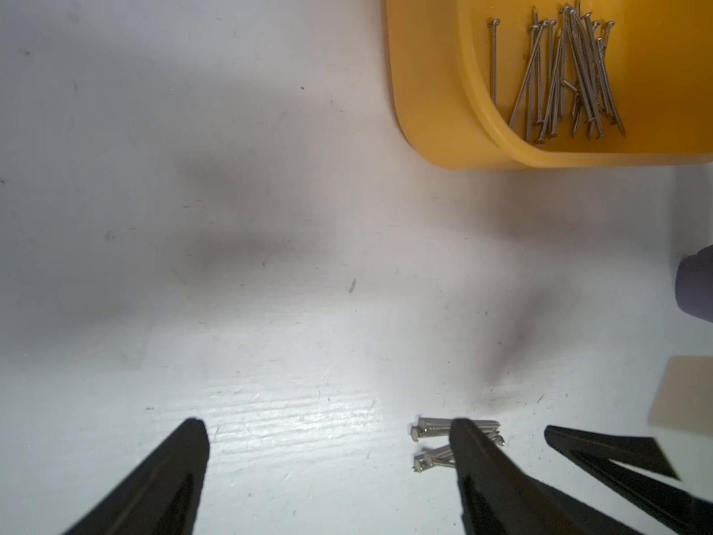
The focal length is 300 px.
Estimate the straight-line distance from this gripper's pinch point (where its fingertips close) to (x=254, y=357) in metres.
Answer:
0.069

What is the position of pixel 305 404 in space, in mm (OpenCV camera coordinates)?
(-29, 70, 162)

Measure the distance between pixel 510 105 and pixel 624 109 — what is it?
114mm

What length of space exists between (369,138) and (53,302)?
6.45 inches

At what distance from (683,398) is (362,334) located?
0.399 ft

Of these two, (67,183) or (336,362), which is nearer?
(67,183)

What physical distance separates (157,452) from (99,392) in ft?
0.239

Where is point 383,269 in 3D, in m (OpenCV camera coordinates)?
(0.015, 0.001, 0.180)

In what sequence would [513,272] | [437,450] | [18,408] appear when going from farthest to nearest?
[513,272], [437,450], [18,408]

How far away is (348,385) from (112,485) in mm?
116

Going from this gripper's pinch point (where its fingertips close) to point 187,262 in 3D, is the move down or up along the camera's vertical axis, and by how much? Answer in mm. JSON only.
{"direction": "up", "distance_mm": 51}

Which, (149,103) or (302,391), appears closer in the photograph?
(149,103)

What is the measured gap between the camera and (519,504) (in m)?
0.066

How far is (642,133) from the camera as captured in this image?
240mm

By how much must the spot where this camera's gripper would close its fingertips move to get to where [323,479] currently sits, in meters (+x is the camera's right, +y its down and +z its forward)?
(-0.011, 0.063, 0.074)

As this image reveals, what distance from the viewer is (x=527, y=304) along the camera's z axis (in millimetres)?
238

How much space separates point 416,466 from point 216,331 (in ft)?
0.494

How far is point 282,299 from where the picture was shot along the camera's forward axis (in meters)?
0.153

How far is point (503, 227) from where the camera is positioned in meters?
0.222

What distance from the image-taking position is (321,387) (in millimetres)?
166

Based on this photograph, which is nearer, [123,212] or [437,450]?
[123,212]

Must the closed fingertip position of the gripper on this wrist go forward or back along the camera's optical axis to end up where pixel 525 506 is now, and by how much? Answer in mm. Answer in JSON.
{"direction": "back", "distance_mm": 31}

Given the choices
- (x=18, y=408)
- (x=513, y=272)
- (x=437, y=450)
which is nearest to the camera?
(x=18, y=408)

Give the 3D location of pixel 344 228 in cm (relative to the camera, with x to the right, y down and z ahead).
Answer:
(-0.7, -2.0, 16.6)

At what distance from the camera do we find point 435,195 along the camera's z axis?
194 mm

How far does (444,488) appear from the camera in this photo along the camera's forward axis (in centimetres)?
21.2

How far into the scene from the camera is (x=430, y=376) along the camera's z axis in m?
0.200
